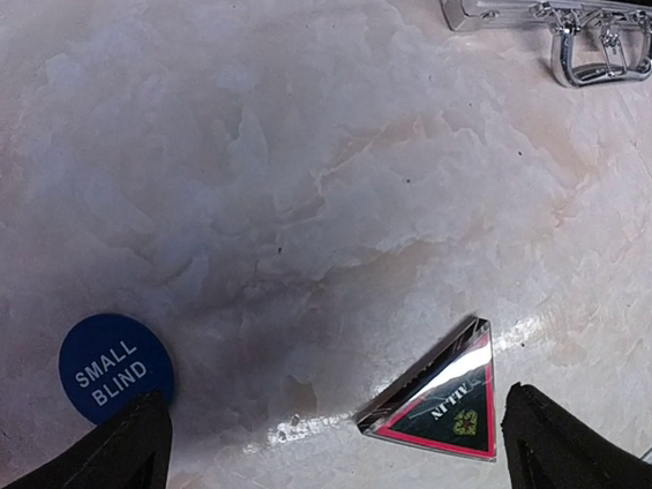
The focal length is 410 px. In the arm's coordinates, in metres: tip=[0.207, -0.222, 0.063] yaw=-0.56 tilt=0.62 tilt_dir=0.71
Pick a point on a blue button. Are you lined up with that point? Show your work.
Blue button: pixel (114, 361)
Spot straight below the gripper: (303, 365)
Error right in the picture ≈ -0.073 m
Error up in the picture ≈ 0.002 m
Picture right, in the arm's axes = (cos(yaw), sin(yaw)) = (cos(-0.56), sin(-0.56)) = (0.847, -0.531)
Picture up, in the arm's axes = (-sin(yaw), cos(yaw)) = (0.531, 0.847)
Move = error right * picture right + error up * picture up = -0.073 * (0.847, -0.531) + 0.002 * (0.531, 0.847) = (-0.061, 0.040) m
Goal = tip + move = (0.207, -0.222) + (-0.061, 0.040) = (0.146, -0.182) m
Length of the move = sqrt((-0.061)^2 + 0.040^2) = 0.073 m
Lined up (within 0.02 m)? 0.073 >= 0.02, so no
